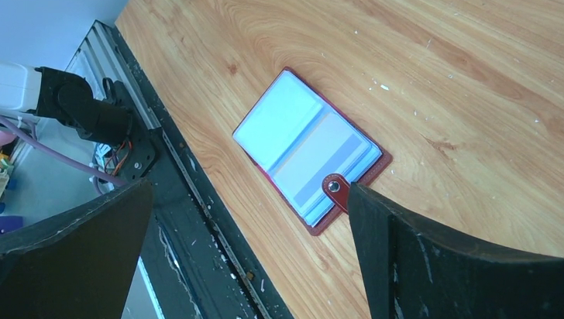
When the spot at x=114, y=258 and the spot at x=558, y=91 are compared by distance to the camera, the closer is the spot at x=114, y=258.
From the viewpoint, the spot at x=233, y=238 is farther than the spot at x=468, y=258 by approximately 31.2 cm.
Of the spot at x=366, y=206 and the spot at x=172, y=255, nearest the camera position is the spot at x=366, y=206.
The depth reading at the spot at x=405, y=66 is 30.4 cm.
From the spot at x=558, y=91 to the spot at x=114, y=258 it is 29.7 cm.
